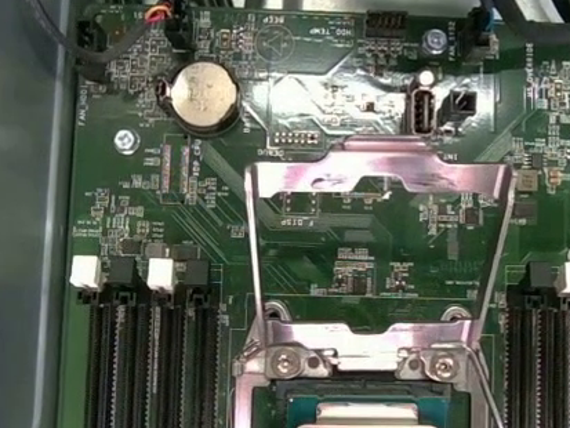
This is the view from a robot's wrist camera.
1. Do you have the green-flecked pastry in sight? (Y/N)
N
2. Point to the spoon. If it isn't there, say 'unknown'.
unknown
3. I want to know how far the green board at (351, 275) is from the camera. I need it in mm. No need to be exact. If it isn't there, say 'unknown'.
It's about 165 mm away.
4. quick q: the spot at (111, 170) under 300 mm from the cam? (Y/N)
Y
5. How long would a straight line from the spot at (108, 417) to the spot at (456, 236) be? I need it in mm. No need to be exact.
Roughly 116 mm.
